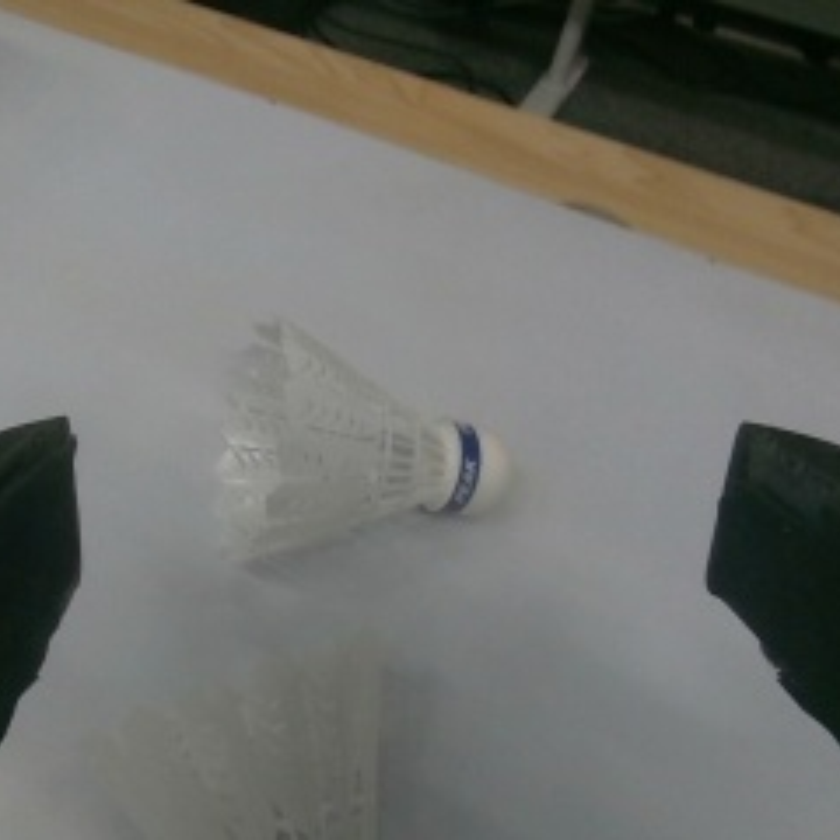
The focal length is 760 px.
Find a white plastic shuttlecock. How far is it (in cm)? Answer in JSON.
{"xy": [250, 764], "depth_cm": 17.8}
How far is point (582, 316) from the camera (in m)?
0.28
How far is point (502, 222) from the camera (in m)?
0.31
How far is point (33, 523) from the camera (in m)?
0.08
